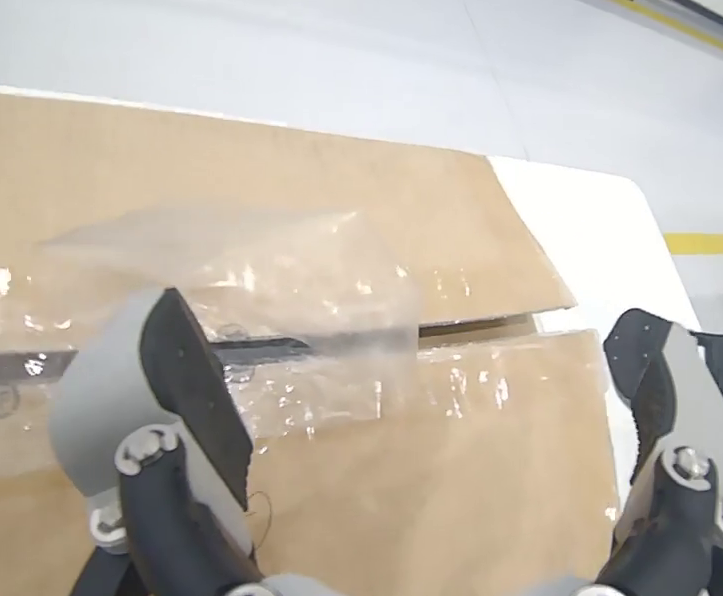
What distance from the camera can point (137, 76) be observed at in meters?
1.18

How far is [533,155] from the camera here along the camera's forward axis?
162.2 centimetres

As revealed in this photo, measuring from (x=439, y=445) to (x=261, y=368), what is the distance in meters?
0.07

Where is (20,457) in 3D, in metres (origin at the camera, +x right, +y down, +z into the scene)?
(-0.097, 0.046, 0.144)

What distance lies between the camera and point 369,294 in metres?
0.20

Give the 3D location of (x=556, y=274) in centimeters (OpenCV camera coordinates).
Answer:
(9.6, -1.2, 22.6)

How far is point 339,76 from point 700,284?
60.81 inches

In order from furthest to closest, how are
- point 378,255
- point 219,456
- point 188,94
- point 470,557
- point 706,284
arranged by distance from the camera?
point 706,284 > point 188,94 > point 378,255 > point 470,557 > point 219,456

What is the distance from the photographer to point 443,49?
1.68m

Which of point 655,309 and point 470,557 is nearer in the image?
point 470,557

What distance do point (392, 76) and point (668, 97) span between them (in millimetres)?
1643

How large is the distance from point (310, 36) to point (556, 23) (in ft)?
4.29

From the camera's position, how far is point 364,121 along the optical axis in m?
1.39

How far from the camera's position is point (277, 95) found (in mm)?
1311

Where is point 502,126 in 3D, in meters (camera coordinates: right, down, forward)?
(0.488, -0.599, 1.620)

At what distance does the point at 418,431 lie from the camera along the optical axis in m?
0.18

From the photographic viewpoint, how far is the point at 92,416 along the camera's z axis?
3.46 inches

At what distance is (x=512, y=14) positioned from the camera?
1.96 meters

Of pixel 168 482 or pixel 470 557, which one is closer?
pixel 168 482

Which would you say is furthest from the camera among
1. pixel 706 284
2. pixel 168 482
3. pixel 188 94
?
pixel 706 284

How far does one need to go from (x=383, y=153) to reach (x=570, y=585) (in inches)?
8.77

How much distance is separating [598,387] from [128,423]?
19.1cm
